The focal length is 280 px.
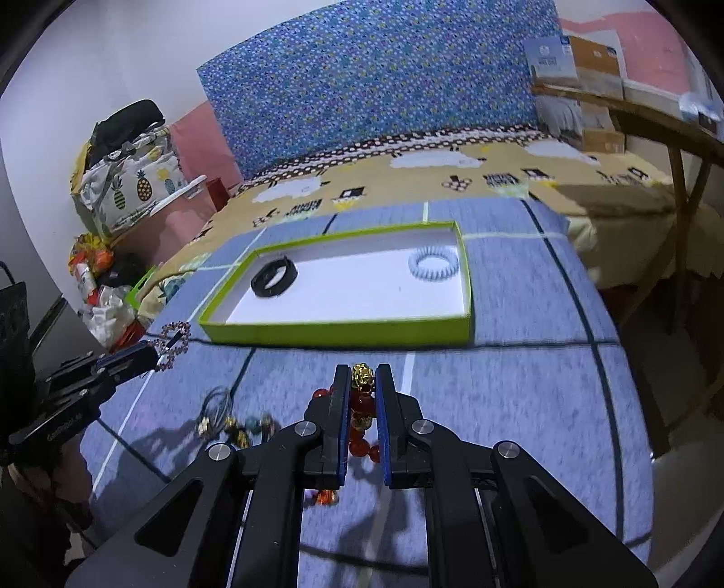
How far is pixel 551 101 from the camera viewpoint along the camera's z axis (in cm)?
76.1

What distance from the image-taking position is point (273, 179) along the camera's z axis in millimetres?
1161

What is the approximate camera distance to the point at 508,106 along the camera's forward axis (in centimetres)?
98.0

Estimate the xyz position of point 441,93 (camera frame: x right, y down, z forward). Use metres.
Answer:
(0.393, -1.010, 1.015)

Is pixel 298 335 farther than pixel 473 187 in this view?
No

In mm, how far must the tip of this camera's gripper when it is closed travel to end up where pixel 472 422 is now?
89

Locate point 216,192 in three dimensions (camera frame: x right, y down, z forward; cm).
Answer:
(-76.8, -59.4, 127.1)

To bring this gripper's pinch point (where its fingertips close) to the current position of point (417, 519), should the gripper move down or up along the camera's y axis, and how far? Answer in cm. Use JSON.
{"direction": "down", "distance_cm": 8.8}

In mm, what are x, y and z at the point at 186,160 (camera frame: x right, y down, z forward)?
(-1096, -903, 1333)

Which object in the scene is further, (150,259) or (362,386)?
(150,259)

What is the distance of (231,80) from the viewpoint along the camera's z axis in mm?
1019

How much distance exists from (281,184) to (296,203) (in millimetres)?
352

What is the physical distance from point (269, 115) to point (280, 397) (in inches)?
59.12

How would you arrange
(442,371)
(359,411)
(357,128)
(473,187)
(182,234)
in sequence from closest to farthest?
(359,411)
(442,371)
(473,187)
(182,234)
(357,128)

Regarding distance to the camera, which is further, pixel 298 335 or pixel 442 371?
pixel 298 335

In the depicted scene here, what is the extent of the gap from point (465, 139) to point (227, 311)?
119.4cm

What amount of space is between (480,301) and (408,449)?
195 mm

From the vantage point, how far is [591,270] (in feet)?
1.459

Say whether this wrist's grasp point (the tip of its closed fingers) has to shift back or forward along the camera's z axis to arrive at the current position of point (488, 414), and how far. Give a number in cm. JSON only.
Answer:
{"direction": "forward", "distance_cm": 3.1}

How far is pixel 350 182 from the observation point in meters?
0.844

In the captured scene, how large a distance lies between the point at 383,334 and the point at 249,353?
142mm

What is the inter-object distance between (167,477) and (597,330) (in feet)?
1.291

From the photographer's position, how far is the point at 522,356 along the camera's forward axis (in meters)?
0.183

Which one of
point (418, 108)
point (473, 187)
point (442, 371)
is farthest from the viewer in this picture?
point (418, 108)

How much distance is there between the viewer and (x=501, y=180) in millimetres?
603

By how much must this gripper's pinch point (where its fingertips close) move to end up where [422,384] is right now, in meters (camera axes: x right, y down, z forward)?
(0.044, 0.022, 0.064)

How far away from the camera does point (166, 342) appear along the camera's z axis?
0.176 metres
